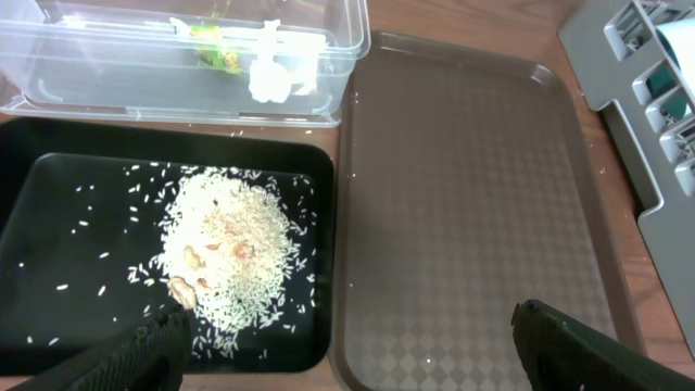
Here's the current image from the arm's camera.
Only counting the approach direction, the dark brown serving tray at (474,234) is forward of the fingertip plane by 9.3 inches.
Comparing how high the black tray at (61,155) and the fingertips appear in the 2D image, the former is higher.
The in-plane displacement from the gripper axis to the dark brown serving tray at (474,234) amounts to 5.0 inches right and 4.8 inches down.
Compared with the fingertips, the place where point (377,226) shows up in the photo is higher.
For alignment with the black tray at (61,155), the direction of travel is left.
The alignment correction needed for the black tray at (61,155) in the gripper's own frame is 10.1 inches left and 1.3 inches down.
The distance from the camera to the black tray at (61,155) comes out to 12.2 inches.
